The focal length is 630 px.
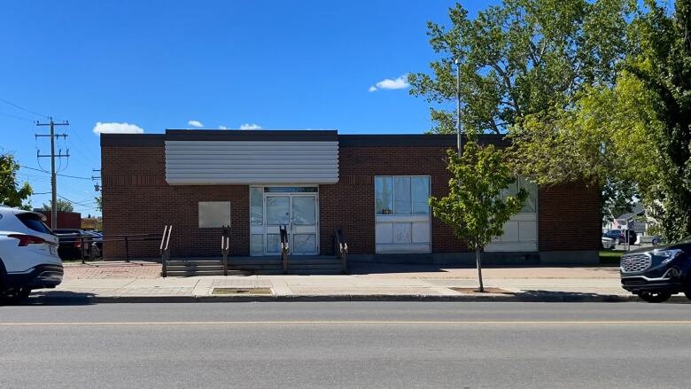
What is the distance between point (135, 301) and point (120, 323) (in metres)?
3.78

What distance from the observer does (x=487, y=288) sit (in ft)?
52.7

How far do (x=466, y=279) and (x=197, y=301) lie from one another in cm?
786

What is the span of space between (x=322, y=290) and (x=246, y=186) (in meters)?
7.80

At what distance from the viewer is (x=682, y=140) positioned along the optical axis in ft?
55.8

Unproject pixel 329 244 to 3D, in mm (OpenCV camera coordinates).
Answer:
(-539, 1725, 22062)

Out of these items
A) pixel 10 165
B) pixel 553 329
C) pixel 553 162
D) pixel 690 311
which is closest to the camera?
pixel 553 329

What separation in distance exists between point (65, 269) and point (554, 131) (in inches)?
649

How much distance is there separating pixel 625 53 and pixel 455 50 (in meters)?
8.57

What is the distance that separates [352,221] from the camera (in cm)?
2216

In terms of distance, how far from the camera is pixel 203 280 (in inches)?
679

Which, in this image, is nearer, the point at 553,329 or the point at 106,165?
the point at 553,329

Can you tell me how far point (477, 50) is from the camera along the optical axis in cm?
3381

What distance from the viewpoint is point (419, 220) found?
22.5m

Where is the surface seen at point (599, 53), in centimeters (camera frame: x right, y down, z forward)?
(1262, -700, 3155)

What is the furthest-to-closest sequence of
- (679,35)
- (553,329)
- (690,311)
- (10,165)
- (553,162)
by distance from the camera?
(10,165)
(553,162)
(679,35)
(690,311)
(553,329)

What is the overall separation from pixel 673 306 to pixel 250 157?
13431mm

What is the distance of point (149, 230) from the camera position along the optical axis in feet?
69.9

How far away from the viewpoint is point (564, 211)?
77.0ft

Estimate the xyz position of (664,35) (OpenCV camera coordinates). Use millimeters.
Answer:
(8799, -4393, 17484)

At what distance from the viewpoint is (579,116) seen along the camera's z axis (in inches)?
828

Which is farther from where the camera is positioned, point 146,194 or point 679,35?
point 146,194

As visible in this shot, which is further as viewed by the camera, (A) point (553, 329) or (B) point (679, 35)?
(B) point (679, 35)
